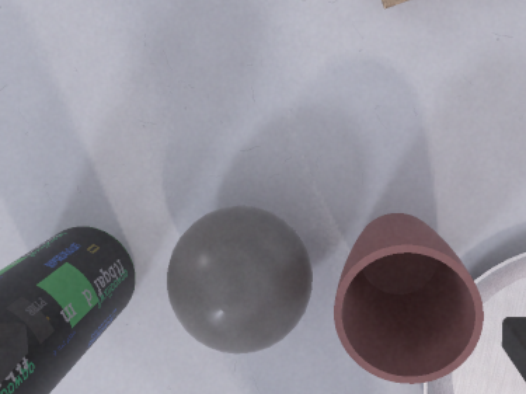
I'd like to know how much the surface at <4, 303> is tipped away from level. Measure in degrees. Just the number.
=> 90
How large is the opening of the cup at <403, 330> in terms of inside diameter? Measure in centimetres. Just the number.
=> 5.1
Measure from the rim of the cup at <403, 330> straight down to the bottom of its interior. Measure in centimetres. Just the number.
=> 6.6
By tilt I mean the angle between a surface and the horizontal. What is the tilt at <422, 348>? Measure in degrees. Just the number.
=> 86
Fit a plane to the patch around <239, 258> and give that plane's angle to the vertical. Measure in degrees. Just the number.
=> 53
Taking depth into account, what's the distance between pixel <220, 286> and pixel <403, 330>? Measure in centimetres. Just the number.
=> 8.6
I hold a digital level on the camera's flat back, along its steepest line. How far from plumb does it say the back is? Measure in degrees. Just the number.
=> 73
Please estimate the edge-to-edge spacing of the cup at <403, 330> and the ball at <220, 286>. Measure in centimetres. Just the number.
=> 1.4
